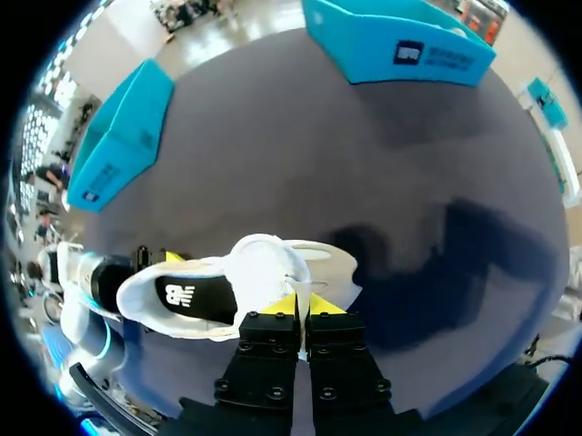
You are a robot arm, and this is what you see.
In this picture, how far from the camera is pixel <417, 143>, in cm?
The depth is 22.7 centimeters.

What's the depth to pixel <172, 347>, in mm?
Around 234 millimeters.

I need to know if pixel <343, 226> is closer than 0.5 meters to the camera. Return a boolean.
true

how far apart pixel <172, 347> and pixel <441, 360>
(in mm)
I get 449 millimeters.

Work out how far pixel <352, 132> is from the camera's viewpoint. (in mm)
The depth is 244 millimeters.

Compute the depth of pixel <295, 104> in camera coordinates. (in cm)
Looks like 26.7 centimeters.

